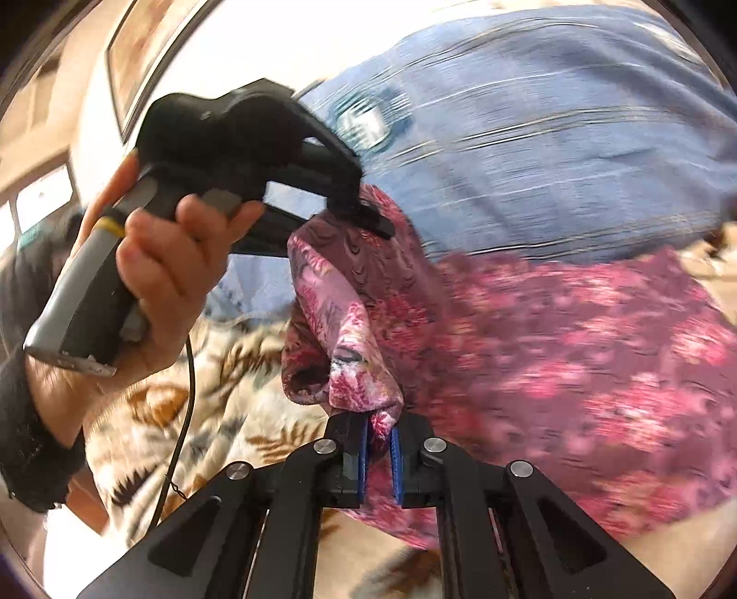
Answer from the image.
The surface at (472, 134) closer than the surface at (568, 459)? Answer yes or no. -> No
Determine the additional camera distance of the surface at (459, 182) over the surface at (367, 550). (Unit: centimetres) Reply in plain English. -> 20.4 centimeters farther.
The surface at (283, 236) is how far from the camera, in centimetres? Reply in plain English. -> 18.5 centimeters from the camera.
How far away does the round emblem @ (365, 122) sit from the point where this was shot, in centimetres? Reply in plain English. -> Its depth is about 37.0 centimeters.
